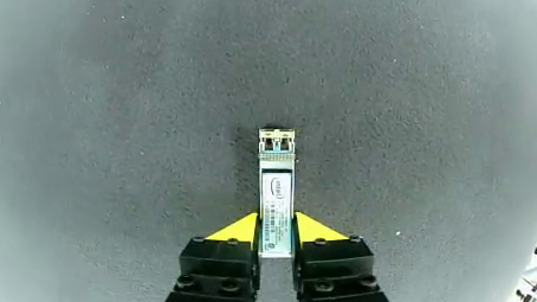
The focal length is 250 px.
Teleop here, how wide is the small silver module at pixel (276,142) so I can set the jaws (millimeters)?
13 mm

